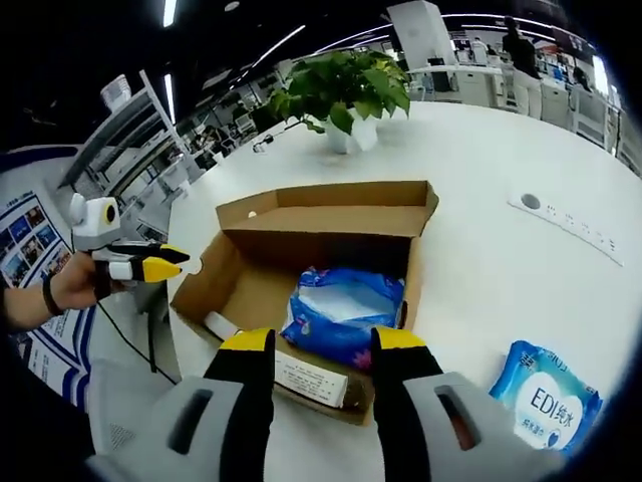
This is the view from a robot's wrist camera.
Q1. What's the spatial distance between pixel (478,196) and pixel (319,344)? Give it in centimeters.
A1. Best guess: 32.8cm.

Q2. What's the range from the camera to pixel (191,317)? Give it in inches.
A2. Around 10.2in.

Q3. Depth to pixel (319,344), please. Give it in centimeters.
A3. Maybe 17.9cm.

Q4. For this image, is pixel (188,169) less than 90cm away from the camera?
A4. no

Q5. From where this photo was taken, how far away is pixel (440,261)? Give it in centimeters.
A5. 23.7cm from the camera.

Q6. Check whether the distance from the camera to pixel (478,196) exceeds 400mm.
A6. no

